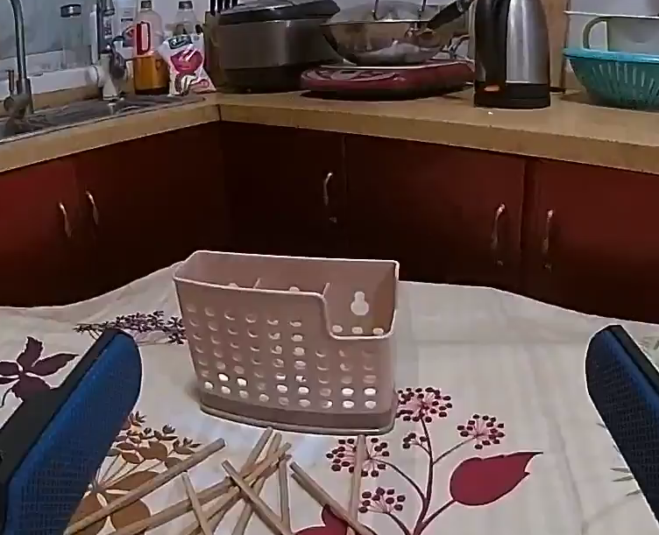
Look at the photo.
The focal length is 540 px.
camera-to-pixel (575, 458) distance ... 41 centimeters
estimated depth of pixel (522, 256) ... 82 centimeters
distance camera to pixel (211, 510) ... 39 centimeters
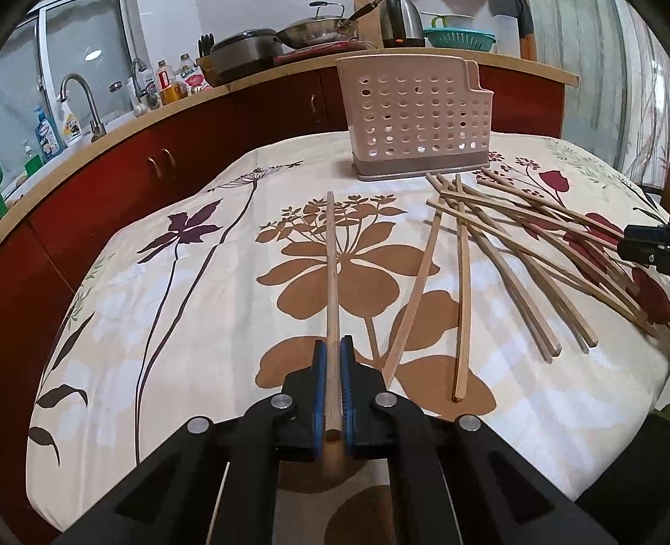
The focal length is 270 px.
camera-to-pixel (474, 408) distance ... 11 centimeters
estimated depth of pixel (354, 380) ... 9 centimeters
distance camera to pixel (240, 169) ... 50 centimeters
